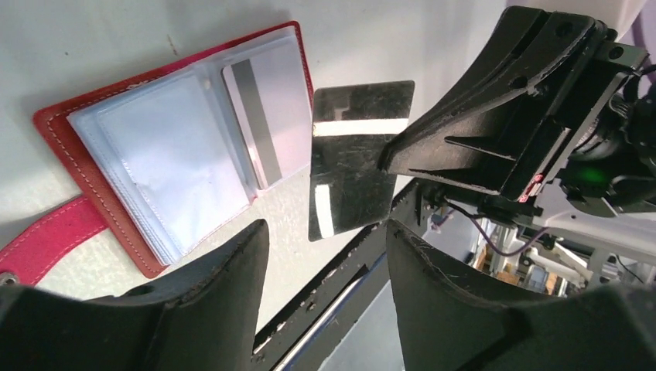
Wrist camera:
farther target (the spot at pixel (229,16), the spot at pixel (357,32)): The spot at pixel (357,32)
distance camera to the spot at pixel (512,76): 17.3 cm
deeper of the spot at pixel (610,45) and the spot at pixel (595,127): The spot at pixel (595,127)
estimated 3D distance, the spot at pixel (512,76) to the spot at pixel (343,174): 10.3 cm
